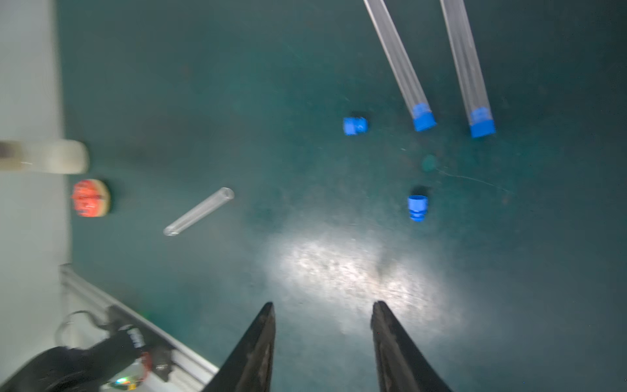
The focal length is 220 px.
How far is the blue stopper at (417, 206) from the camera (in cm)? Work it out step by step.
Physical size ≈ 2.3 cm
Edge pixels: (417, 195), (417, 221)
Apparent size = 221 − 195 = 26 px
Depth = focal length × physical size / apparent size = 220 × 2.3 / 26 = 19.5 cm
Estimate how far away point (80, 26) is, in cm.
42.9
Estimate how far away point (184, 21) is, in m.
0.31
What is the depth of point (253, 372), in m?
0.07
